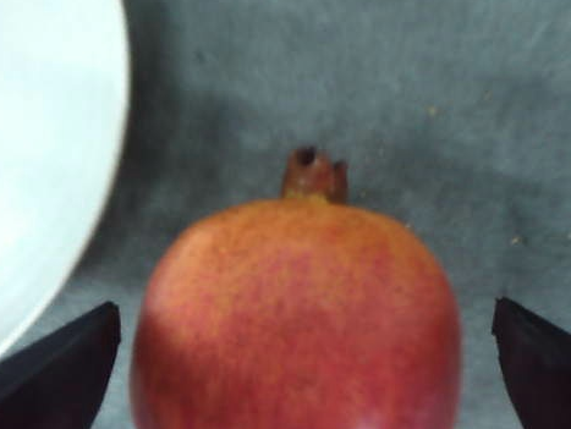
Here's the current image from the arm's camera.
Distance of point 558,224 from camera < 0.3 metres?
Yes
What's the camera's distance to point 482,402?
0.166 metres
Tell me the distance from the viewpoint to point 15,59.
0.178 metres
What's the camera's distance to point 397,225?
0.124 metres
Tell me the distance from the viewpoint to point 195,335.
0.104 metres
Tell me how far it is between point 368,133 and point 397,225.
0.051 metres
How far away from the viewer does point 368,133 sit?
0.166 metres
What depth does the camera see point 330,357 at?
0.099 metres
